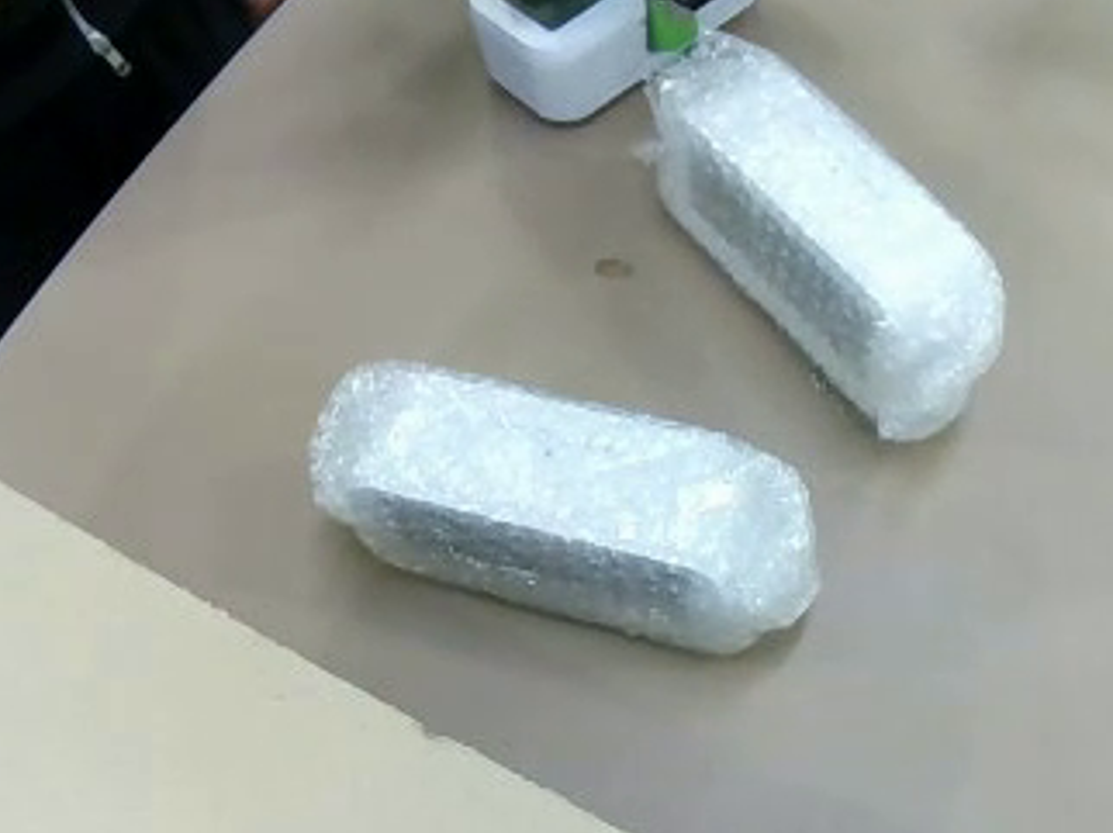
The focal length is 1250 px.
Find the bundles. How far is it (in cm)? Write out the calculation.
Pixel: (565, 506)
Edges: (313, 445), (816, 570)
Size in the image = √((816 − 313)² + (570 − 445)²) = 518 px
Actual size ≈ 17.7 cm
Distance from the camera = focal length × actual size / size in the image = 1250 × 17.7 / 518 = 42.7 cm
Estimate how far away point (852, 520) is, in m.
0.476
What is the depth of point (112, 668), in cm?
35.9
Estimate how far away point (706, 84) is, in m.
0.458
